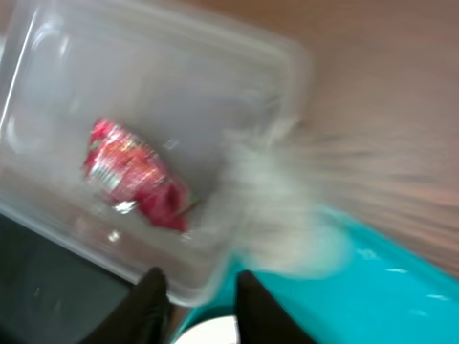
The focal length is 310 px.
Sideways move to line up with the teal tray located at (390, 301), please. From here, 16.8 cm right.
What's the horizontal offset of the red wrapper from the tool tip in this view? Close to 7.3 cm left.
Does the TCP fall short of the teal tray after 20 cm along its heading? nope
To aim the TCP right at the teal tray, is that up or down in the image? Camera frame says down.
